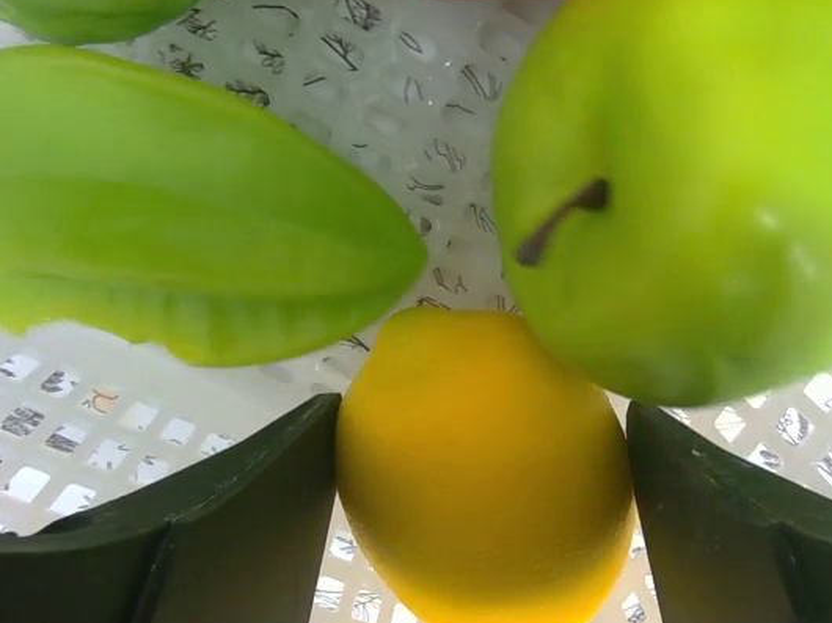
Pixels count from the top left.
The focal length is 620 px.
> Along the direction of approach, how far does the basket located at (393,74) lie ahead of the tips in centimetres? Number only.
5.5
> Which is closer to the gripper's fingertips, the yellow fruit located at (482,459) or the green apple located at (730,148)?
yellow fruit
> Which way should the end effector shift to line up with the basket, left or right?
left
